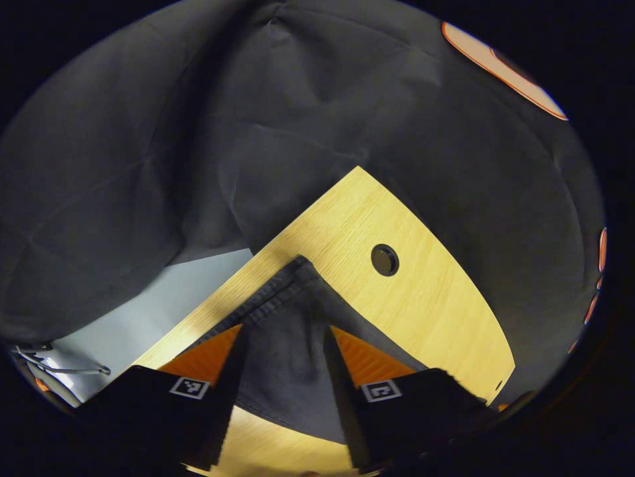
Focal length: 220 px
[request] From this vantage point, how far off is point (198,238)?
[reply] ~73 centimetres.
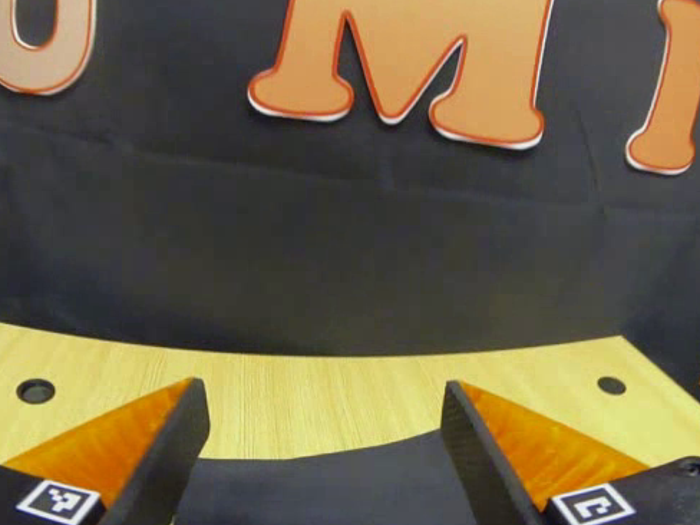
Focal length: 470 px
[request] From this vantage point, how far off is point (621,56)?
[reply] ~48 centimetres.
